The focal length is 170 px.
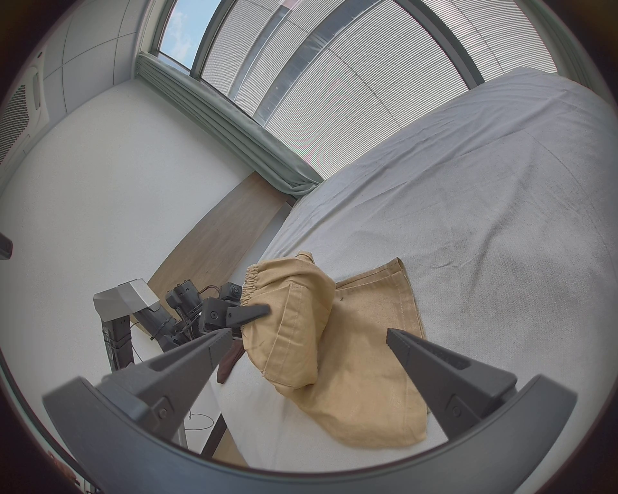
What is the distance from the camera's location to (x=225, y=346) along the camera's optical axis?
3.10 inches

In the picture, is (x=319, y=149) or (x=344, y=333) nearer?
(x=344, y=333)

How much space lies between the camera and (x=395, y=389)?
0.151 metres

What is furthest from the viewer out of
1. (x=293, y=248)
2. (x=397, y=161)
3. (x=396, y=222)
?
(x=293, y=248)

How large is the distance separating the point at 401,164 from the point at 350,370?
0.611 metres

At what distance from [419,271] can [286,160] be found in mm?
1288

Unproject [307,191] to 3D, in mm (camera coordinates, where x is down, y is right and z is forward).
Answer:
(-469, -7, 1359)

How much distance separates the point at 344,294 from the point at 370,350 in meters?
0.126

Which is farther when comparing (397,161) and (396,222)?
(397,161)

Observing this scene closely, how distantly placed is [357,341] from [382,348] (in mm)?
48

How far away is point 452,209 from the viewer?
0.244 meters

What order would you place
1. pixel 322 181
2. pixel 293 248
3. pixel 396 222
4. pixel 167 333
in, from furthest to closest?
1. pixel 322 181
2. pixel 293 248
3. pixel 396 222
4. pixel 167 333

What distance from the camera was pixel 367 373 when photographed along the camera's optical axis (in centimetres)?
19.3

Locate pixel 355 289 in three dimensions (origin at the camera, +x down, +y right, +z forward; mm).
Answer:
(82, 92, 312)

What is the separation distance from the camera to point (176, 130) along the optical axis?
1027mm

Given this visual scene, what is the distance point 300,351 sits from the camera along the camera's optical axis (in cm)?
19.1

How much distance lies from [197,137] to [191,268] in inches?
45.81

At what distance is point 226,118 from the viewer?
1.044 m

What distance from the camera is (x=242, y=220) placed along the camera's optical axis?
1189mm

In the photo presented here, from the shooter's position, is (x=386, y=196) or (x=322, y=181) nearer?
(x=386, y=196)

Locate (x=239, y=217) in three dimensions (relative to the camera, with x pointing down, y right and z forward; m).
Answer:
(-0.225, -0.512, 1.183)

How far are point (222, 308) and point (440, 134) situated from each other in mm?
784

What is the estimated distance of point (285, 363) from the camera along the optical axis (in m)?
0.178
